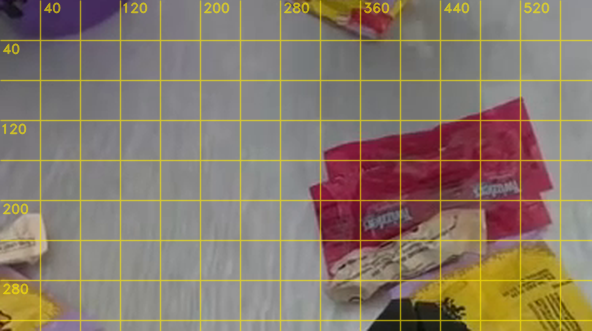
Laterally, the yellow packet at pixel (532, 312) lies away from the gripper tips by 0.061 m right.
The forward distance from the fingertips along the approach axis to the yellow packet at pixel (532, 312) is 0.100 m.
